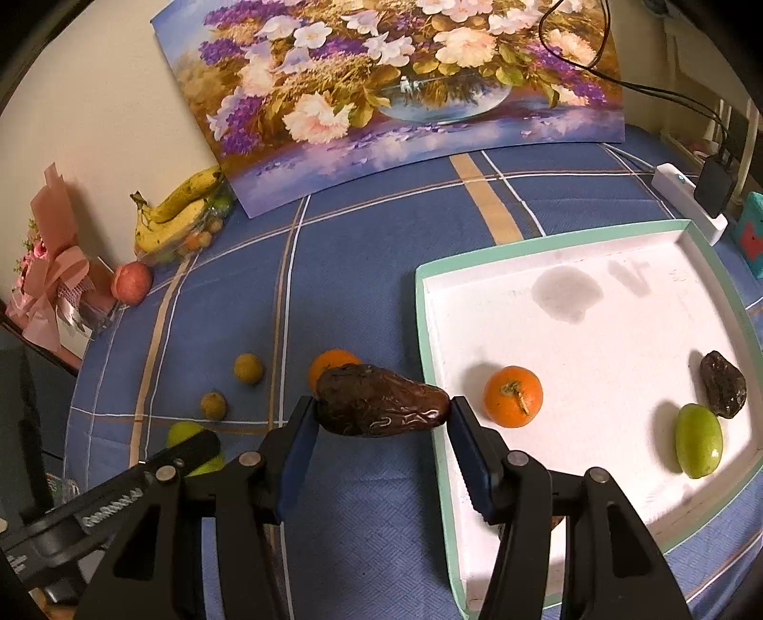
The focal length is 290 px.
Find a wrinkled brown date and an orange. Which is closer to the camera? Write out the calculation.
Wrinkled brown date: at (361, 399), depth ≈ 10.7 cm
Orange: at (512, 401), depth ≈ 14.0 cm
Comparison: 10.7 < 14.0
Closer: wrinkled brown date
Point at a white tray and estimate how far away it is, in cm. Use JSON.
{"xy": [613, 315], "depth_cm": 16.6}
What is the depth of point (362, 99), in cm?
26.7
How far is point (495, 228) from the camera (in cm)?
23.1
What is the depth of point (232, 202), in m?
0.41
